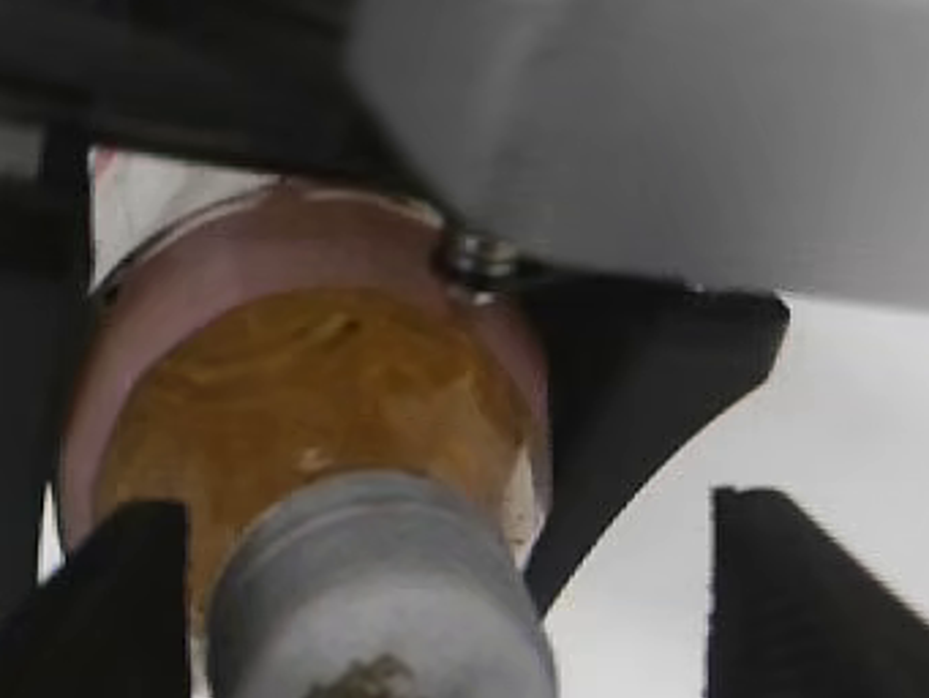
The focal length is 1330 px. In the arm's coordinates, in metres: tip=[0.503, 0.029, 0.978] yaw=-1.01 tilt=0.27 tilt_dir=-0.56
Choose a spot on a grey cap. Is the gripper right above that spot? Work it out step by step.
Grey cap: at (388, 672)
Where the gripper would land: (459, 600)
Offset right in the image ~ -0.008 m
Offset up in the image ~ 0.002 m
Image right, in the arm's axes = (cos(yaw), sin(yaw)) = (cos(-1.01), sin(-1.01)) = (0.532, -0.847)
Image up, in the arm's axes = (-sin(yaw), cos(yaw)) = (0.847, 0.532)
Move = offset right * image right + offset up * image up = -0.008 * (0.532, -0.847) + 0.002 * (0.847, 0.532) = (-0.003, 0.008) m
Goal = tip + move = (0.503, 0.029) + (-0.003, 0.008) = (0.500, 0.037) m
Length of the move = sqrt((-0.003)**2 + 0.008**2) = 0.009 m
Lined up (within 0.02 m)? 0.009 < 0.02, so yes
